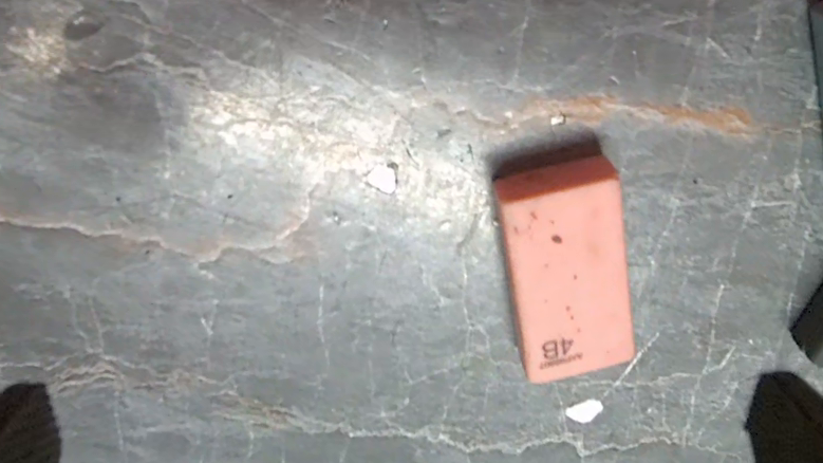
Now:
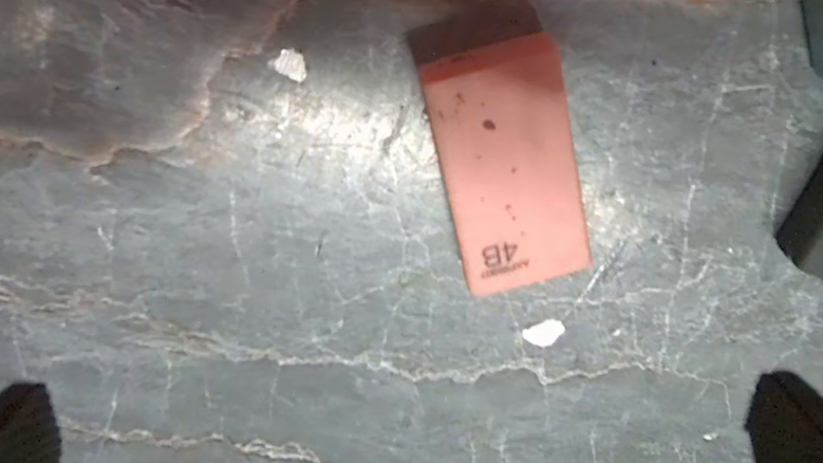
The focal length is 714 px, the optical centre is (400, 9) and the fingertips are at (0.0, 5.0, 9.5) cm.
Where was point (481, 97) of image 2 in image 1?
[551, 215]
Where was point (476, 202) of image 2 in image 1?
[540, 304]
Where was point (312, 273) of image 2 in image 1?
[385, 357]
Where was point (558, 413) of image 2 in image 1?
out of view
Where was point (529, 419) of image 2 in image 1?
out of view
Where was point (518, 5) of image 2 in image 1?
[582, 132]
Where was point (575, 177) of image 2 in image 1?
[626, 283]
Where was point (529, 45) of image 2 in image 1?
[592, 169]
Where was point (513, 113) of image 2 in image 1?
[578, 229]
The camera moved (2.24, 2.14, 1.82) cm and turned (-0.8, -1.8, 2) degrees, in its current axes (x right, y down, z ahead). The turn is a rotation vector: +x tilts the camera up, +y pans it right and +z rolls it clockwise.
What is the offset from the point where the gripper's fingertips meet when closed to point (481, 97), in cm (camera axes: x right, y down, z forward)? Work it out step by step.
In image 1: (551, 215)
Lens distortion: small, but non-square pixels can throw off triangulation
Depth ≈ 12.6 cm
Right of the camera = (x - centre x) × depth / focal length = (481 - 400) × 12.6 / 714 = 1.4 cm
Down from the camera = (y - centre y) × depth / focal length = (97 - 9) × 12.6 / 714 = 1.6 cm
From the fingertips = (right, down, depth) - fingertips = (1.4, 1.6, 12.6) - (0.0, 5.0, 9.5) = (1.4, -3.4, 3.1) cm
Between the fingers? no
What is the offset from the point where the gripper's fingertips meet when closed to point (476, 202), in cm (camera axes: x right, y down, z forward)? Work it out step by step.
In image 1: (540, 304)
Lens distortion: small
With the camera's turn undone = (540, 304) rotated by (0.8, 1.8, -2) degrees = (573, 289)
Disparity in x = 573 - 476 = 97 px
Pixels from centre = 573 - 400 = 173 px
Depth = (focal length × move right - pixels from centre × move ahead) / disparity = (714 × 2.24 - 173 × 1.82) / 97 = (1599.36 - 314.86) / 97 = 1284.5 / 97 = 13.2 cm
Right of the camera ≈ 1.4 cm
Down from the camera ≈ 3.3 cm
From the fingertips = (right, down, depth) - fingertips = (1.4, 3.3, 13.2) - (0.0, 5.0, 9.5) = (1.4, -1.7, 3.7) cm
Between the fingers? no
